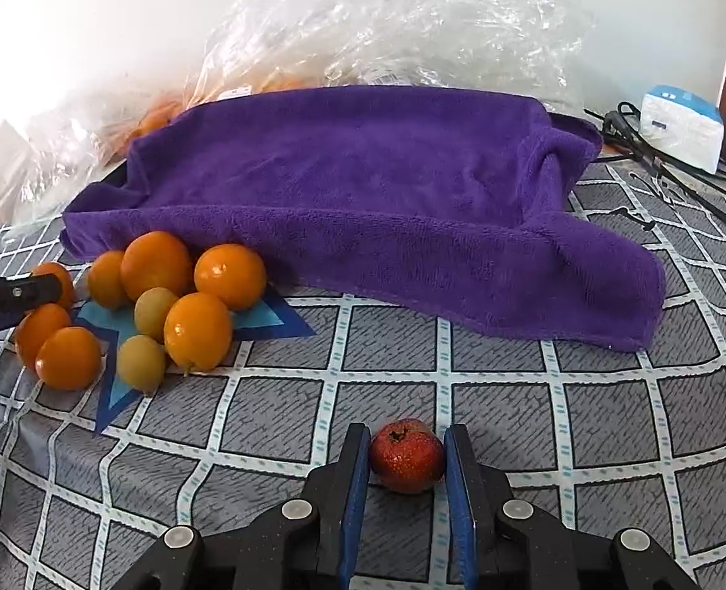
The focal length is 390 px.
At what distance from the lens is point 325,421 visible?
0.13 m

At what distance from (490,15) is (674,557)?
42.2cm

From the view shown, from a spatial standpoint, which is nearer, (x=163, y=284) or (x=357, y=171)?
(x=163, y=284)

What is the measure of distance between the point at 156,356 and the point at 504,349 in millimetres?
145

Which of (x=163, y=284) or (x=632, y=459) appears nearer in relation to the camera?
(x=632, y=459)

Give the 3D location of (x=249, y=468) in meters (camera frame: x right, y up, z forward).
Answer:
(-0.041, -0.059, 0.123)

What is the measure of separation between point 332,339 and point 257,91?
32.3 centimetres

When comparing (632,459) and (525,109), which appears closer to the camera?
(632,459)

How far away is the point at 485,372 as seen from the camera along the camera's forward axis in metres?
0.14

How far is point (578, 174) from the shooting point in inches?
7.39

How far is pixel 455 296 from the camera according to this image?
0.502 ft

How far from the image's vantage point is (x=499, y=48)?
325 millimetres

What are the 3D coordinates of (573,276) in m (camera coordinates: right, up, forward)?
(0.080, 0.009, 0.134)

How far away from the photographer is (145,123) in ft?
1.28

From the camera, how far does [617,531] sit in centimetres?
8.8

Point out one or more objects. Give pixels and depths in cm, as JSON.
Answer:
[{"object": "small red fruit", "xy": [406, 455], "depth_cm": 10.1}, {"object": "purple towel", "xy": [373, 191], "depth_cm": 22.8}]

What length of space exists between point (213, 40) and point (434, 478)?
0.50 metres

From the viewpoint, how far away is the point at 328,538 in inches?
2.55
